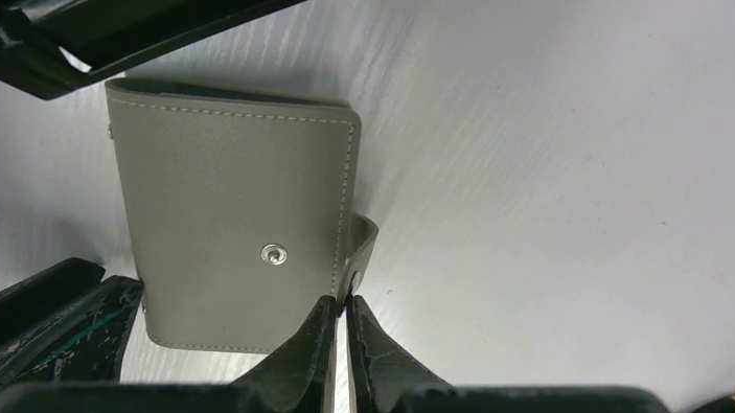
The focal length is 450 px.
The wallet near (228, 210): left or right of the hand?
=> left
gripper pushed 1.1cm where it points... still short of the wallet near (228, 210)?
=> yes
